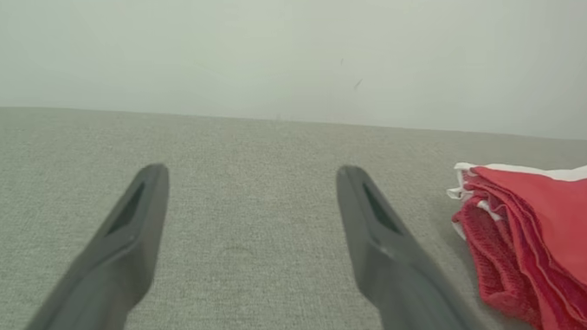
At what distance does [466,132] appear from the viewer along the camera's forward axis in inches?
21.50

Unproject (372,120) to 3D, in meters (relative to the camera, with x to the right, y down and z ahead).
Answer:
(0.127, -0.073, 0.713)

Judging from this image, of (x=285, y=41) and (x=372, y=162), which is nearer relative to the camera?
(x=372, y=162)

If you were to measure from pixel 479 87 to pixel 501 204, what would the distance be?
48.7 centimetres

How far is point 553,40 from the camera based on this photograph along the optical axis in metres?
0.70

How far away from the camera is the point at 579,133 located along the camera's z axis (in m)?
0.80

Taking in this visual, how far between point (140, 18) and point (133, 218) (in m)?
0.56

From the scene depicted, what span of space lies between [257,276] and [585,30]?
0.71 metres

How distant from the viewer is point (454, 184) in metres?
0.40

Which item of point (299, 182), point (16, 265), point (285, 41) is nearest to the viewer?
point (16, 265)

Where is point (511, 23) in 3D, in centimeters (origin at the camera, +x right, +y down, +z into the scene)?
(33.2, -21.7, 67.4)

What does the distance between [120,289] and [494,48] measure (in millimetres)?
734

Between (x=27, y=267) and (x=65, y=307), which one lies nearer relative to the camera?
(x=65, y=307)

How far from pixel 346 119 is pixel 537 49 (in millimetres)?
319

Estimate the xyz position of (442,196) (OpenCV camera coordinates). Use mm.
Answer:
(125, 26, 380)

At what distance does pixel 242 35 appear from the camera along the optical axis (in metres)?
0.60

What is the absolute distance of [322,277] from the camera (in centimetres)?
27.3

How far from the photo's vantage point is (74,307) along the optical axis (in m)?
0.07

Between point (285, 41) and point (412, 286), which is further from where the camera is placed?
point (285, 41)

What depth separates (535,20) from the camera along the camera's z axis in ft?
2.23

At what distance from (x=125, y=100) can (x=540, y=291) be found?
56.0 cm

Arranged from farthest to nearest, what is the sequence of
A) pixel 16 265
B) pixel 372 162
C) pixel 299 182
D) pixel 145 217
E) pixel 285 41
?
pixel 285 41 → pixel 372 162 → pixel 299 182 → pixel 16 265 → pixel 145 217

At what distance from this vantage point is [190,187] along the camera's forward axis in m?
0.33
